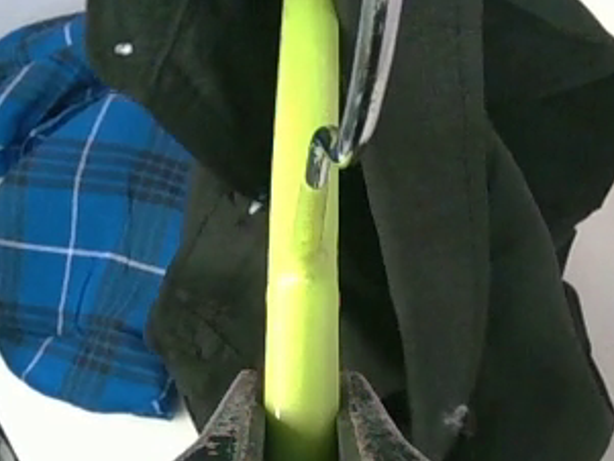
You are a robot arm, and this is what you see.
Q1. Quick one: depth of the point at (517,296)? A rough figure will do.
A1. The point at (517,296) sits about 25 centimetres away.

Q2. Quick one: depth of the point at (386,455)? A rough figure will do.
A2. The point at (386,455) sits about 10 centimetres away.

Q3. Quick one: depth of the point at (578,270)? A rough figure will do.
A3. The point at (578,270) sits about 58 centimetres away.

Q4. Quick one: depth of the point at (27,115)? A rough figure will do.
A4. The point at (27,115) sits about 65 centimetres away.

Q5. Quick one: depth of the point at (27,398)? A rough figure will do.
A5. The point at (27,398) sits about 59 centimetres away.

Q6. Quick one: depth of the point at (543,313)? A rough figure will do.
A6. The point at (543,313) sits about 25 centimetres away.

